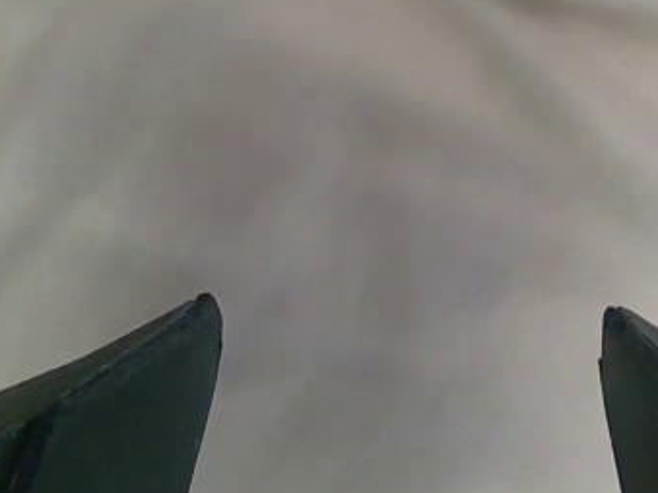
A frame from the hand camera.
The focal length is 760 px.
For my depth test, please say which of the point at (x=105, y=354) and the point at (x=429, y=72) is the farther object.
The point at (x=429, y=72).
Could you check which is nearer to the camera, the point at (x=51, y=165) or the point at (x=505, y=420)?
The point at (x=51, y=165).
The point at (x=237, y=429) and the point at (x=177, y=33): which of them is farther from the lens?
The point at (x=237, y=429).
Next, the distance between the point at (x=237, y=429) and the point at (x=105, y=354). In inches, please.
Roughly 3.8 in.
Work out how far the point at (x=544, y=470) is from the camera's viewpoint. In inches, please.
Roughly 9.4 in.
